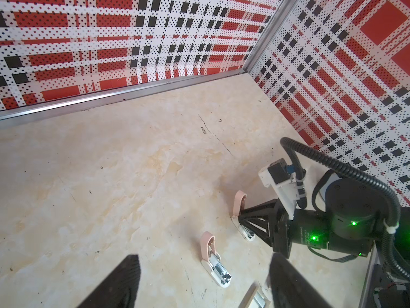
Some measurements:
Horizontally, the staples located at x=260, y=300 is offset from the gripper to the right.
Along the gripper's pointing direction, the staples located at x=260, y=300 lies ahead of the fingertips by 14.2 cm.
